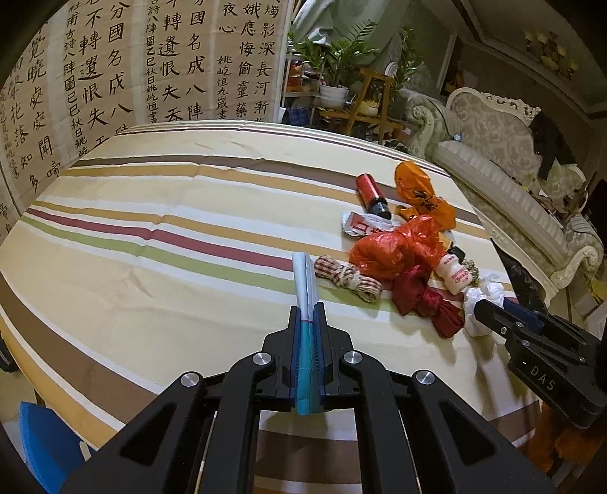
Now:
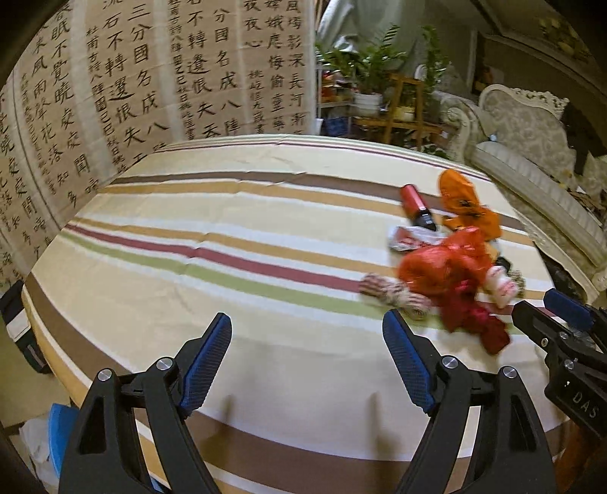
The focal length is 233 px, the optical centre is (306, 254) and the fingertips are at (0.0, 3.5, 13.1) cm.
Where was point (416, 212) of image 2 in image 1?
[371, 200]
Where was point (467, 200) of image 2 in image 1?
[422, 191]
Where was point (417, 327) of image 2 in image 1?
[369, 310]
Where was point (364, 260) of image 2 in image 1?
[318, 244]
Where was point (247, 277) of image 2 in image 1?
[203, 259]
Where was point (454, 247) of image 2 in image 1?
[406, 234]
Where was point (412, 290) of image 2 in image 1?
[364, 273]
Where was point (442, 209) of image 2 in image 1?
[397, 200]
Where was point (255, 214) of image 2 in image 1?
[212, 198]
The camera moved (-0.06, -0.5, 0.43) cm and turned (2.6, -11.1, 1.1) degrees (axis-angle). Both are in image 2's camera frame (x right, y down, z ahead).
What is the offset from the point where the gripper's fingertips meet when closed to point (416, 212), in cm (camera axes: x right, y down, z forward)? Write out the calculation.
Same point in image 1: (371, 200)
Lens distortion: small
Corrected for the turn = (371, 200) rotated by (-2.6, 11.1, -1.1) degrees = (421, 206)
Parallax in y = 206 - 212 = -6 px, too small to triangulate
Depth by eye ~ 21.9 cm
Right of the camera ~ 11.4 cm
Down from the camera ~ -4.4 cm
Offset = (right, down, depth) - fingertips = (11.4, -4.4, 21.9) - (0.0, 3.5, 13.1) = (11.4, -7.9, 8.8) cm
Between the fingers? no
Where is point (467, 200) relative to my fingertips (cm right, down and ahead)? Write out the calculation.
Same point in image 1: (422, 191)
Lens distortion: too large to triangulate
Depth by eye ~ 19.6 cm
Right of the camera ~ 16.8 cm
Down from the camera ~ -5.6 cm
Offset = (right, down, depth) - fingertips = (16.8, -5.6, 19.6) - (0.0, 3.5, 13.1) = (16.8, -9.1, 6.5) cm
Between the fingers? no
